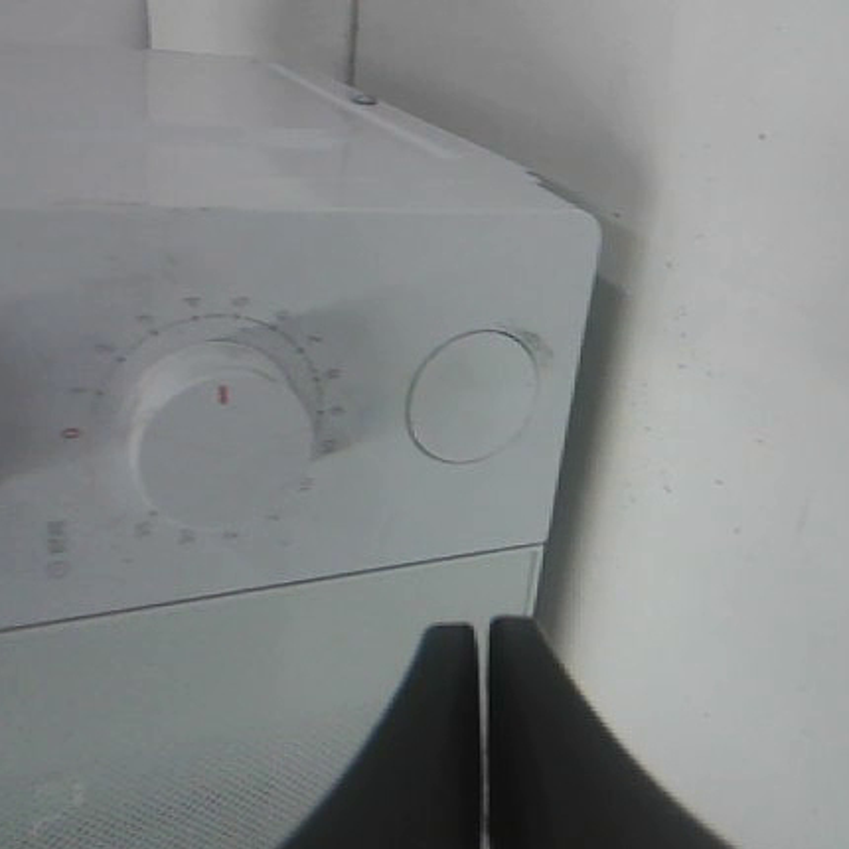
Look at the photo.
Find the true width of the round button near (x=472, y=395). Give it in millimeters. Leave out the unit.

35

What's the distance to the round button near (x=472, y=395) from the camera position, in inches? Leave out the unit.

9.4

